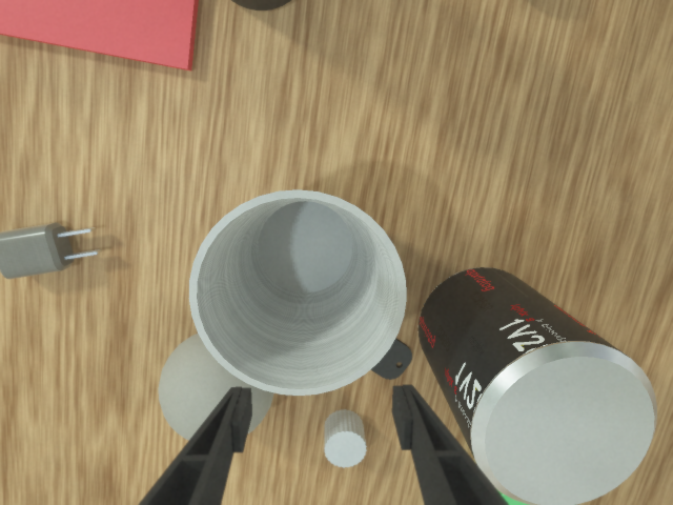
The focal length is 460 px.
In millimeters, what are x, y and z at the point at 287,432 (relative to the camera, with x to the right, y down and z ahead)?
(-32, 117, 299)

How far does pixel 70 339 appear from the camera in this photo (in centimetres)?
27.8

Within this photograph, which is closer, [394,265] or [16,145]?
[394,265]

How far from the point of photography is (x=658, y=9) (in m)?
0.244

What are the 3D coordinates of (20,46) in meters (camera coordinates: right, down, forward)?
(-0.163, -0.106, 0.238)

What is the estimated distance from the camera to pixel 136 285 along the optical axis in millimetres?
271

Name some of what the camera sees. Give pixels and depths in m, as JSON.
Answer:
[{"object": "key", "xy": [391, 360], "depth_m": 0.285}, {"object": "cap", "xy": [344, 439], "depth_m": 0.275}, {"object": "cup", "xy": [298, 293], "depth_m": 0.270}, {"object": "ball", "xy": [200, 388], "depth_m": 0.225}, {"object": "can", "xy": [535, 389], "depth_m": 0.172}, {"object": "plug", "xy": [38, 250], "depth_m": 0.245}]

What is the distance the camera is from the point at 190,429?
228 mm

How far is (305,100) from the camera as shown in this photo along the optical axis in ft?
0.818

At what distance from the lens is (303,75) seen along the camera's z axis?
0.808 ft

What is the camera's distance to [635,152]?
26.2 centimetres

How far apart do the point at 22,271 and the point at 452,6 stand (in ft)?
0.880

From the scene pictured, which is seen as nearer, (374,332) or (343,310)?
(374,332)

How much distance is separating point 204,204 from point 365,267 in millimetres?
99

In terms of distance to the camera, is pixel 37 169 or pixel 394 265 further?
pixel 37 169

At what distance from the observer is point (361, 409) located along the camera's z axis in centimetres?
29.6

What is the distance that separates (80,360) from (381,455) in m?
0.199

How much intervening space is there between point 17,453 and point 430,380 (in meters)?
0.269
